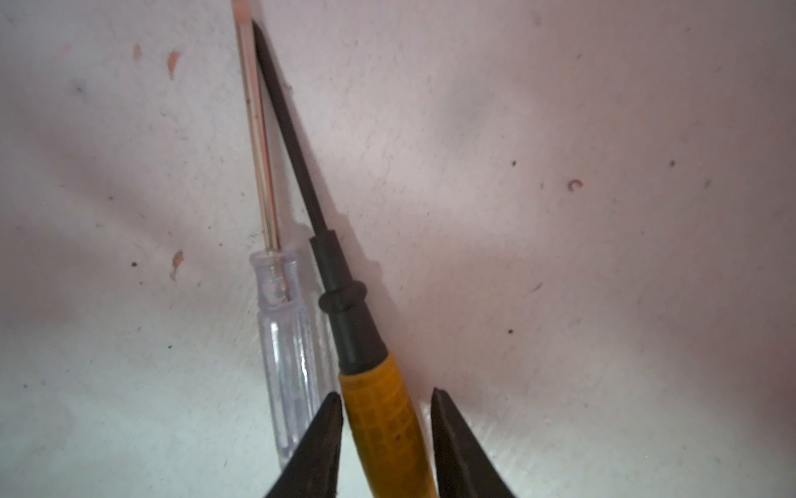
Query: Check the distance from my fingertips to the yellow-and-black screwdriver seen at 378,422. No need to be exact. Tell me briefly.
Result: Something like 1 cm.
